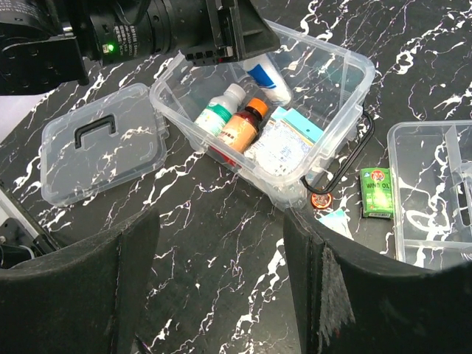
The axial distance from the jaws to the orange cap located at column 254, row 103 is 10 inches.
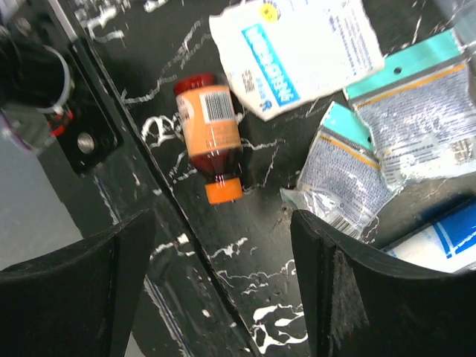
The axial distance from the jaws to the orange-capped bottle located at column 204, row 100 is 4 inches.
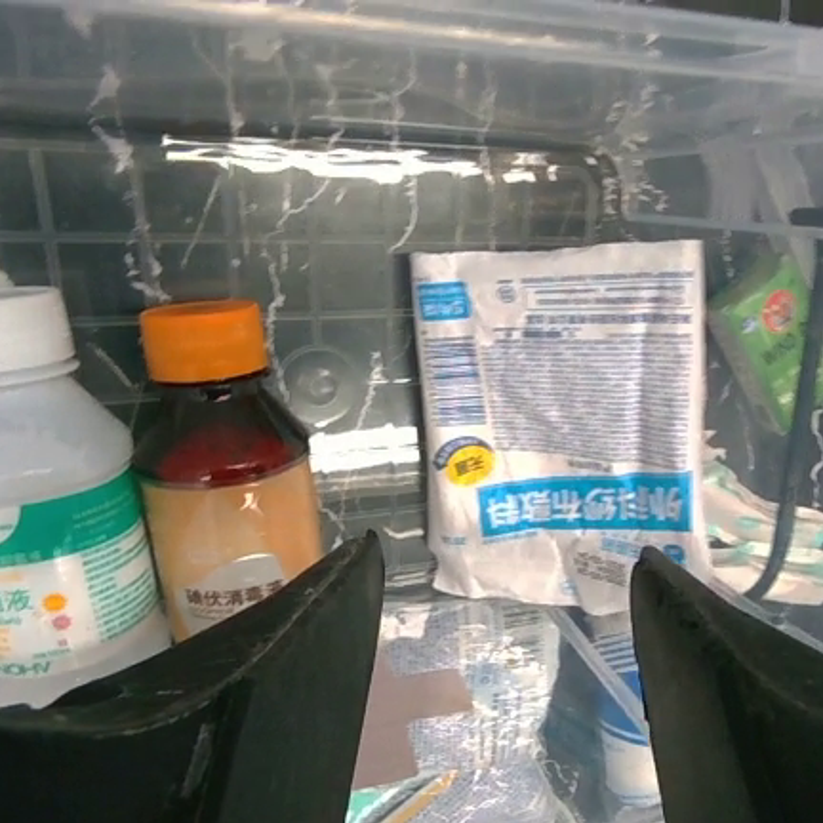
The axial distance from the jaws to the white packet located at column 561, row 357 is 3 inches.
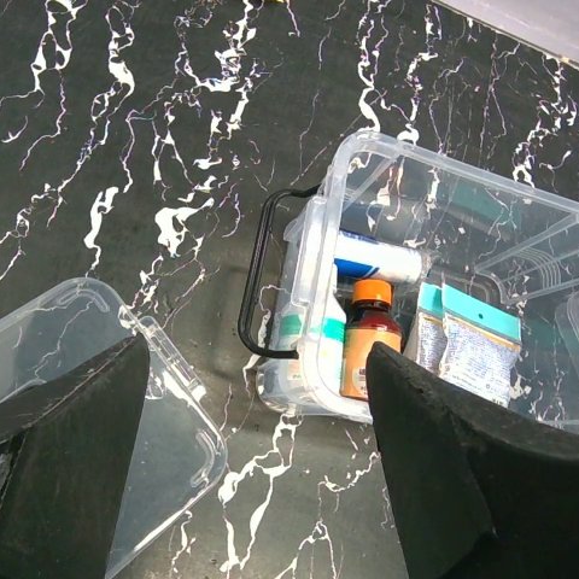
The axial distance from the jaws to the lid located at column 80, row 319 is 4 inches.
